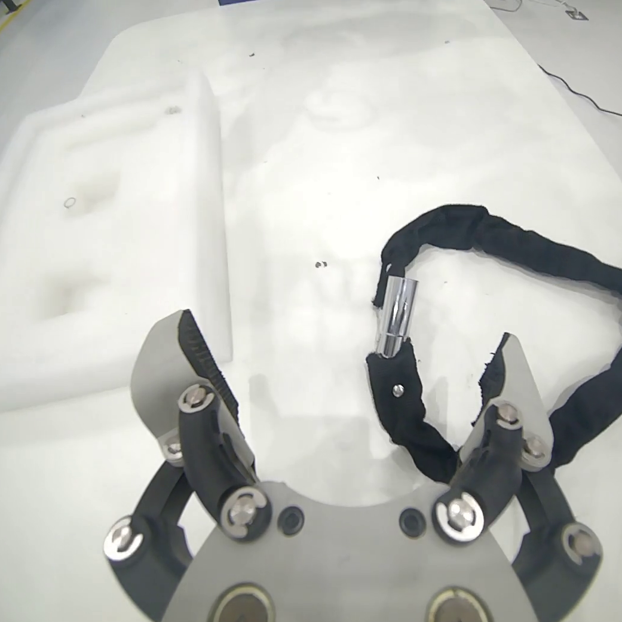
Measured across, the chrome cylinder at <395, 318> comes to 2.0 cm.
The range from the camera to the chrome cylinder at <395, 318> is 16.8 cm.
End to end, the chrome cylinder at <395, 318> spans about 4.9 cm.
